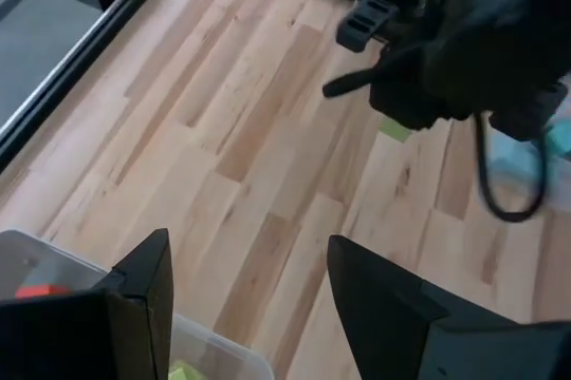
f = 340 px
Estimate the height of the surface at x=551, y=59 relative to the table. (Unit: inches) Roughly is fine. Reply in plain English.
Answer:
Measured up from the table, the surface at x=551, y=59 is at 10in.
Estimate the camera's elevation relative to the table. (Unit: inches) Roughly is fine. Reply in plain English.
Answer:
The lens's height over the table is 15in.
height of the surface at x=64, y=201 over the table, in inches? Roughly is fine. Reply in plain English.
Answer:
The surface at x=64, y=201 is 0in above the table.
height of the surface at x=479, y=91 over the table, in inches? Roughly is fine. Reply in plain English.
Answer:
Measured up from the table, the surface at x=479, y=91 is at 9in.
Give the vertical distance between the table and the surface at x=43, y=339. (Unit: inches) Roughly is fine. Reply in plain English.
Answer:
Relative to the table, the height of the surface at x=43, y=339 is 14in.
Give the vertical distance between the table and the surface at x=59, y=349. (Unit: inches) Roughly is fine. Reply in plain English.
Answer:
Measured up from the table, the surface at x=59, y=349 is at 14in.
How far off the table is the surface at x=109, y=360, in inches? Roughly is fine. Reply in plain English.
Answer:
Measured up from the table, the surface at x=109, y=360 is at 13in.
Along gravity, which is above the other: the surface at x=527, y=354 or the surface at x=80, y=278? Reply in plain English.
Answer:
Of the surface at x=527, y=354 and the surface at x=80, y=278, the surface at x=527, y=354 is higher.
